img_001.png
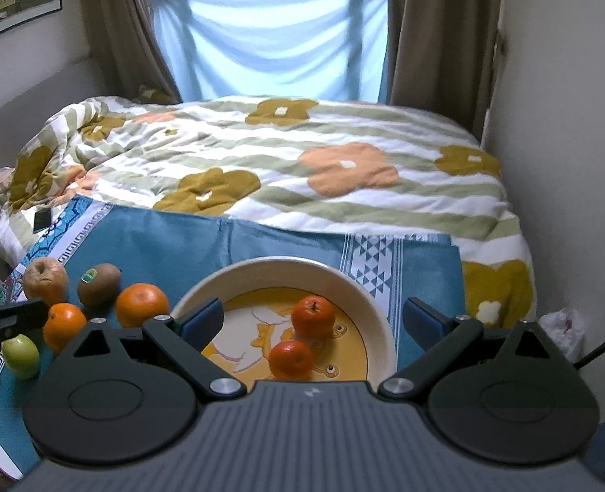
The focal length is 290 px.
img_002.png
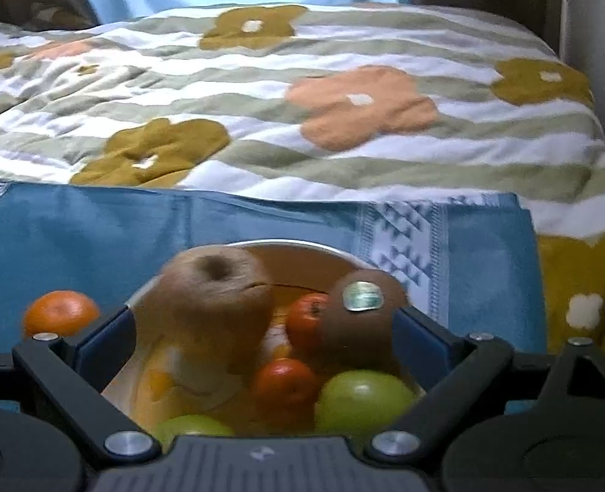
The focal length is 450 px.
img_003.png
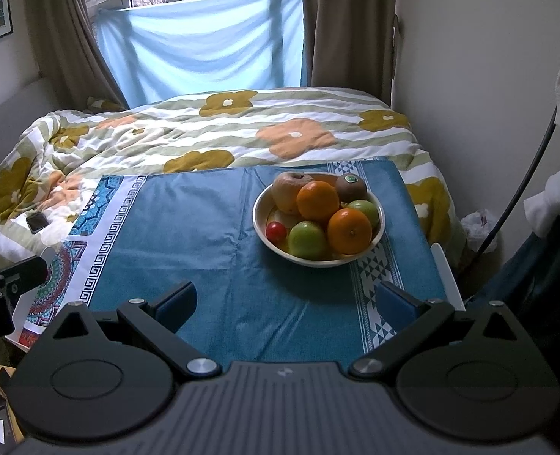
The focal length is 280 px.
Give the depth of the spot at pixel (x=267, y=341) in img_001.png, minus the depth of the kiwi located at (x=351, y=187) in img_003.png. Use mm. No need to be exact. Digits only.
-162

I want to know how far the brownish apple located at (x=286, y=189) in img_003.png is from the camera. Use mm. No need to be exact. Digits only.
433

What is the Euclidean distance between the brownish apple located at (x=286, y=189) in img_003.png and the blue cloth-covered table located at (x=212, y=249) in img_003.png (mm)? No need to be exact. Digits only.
150

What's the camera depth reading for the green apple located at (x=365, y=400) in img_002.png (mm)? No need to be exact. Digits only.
217

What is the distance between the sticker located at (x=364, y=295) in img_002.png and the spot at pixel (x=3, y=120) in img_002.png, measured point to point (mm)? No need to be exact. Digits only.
1151

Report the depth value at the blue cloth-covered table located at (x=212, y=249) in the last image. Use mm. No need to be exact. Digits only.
436

